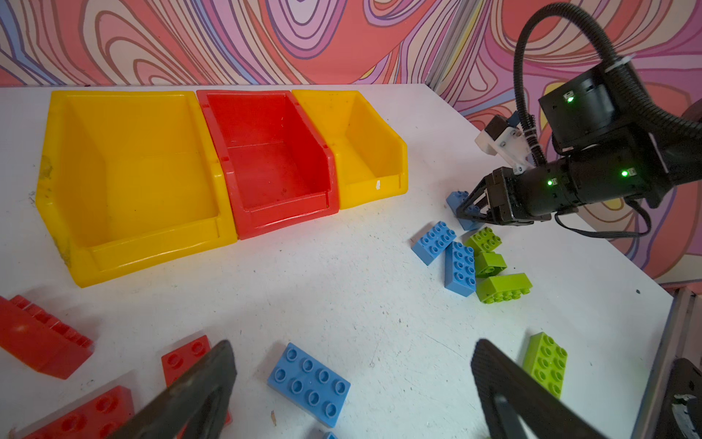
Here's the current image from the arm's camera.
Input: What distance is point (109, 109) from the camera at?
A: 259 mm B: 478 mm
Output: A
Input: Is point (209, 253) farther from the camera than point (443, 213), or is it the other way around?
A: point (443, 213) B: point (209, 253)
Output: A
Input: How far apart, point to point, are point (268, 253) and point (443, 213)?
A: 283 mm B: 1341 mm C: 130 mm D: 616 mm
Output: A
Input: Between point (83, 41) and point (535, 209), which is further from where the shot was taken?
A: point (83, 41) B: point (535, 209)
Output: A
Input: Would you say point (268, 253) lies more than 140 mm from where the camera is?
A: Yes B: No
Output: A
